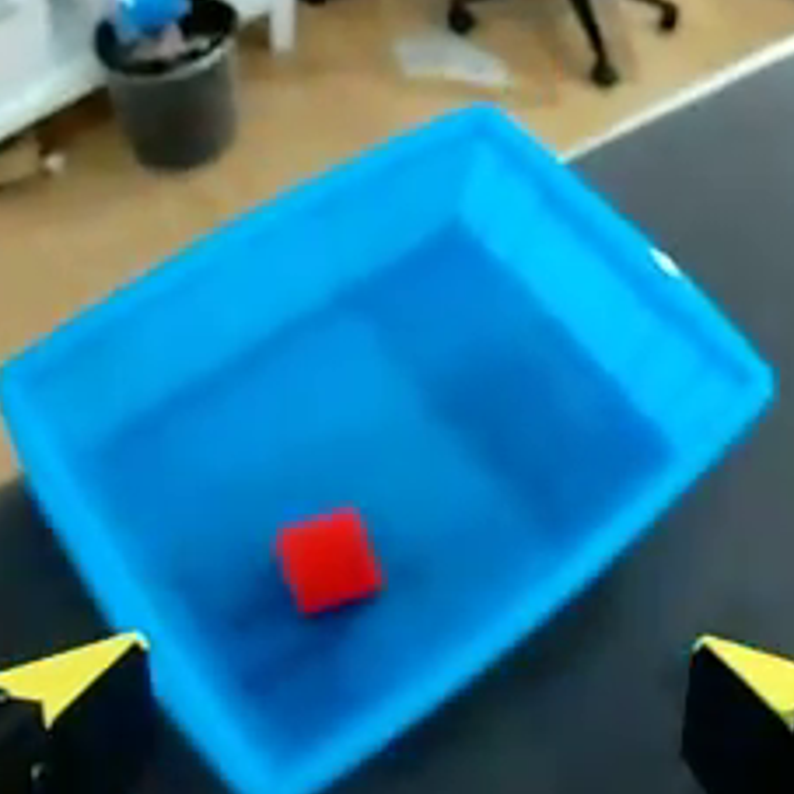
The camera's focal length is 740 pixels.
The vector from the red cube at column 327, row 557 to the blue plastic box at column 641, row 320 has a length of 15.2 centimeters.
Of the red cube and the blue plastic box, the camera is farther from the blue plastic box.
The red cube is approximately 3.1 centimeters in width.
